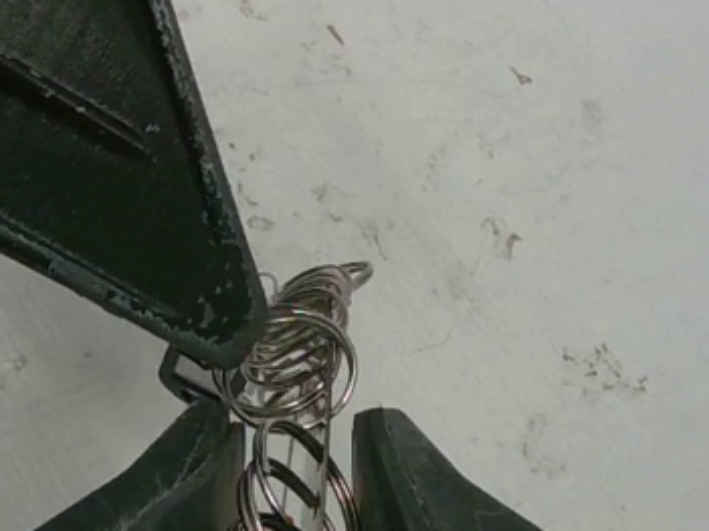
Please tell me the depth of pixel (x=144, y=136) as seen from the camera.
Answer: 126 millimeters.
Quick one: depth of pixel (x=11, y=245)?
Answer: 120 millimeters.
What's the camera's distance to pixel (x=73, y=398)?
Answer: 296 millimeters.
Which sits further from the lens, pixel (x=223, y=529) or pixel (x=463, y=101)?
Answer: Pixel (x=463, y=101).
Are the camera and pixel (x=59, y=305) more than 100 millimeters apart? Write 1 for yes and 0 for no.
Answer: 1
How far does the camera sit from pixel (x=104, y=116)?
Answer: 123 millimeters.
How far apart, point to point, are pixel (x=11, y=245) and pixel (x=59, y=305)?
Answer: 201 millimeters.
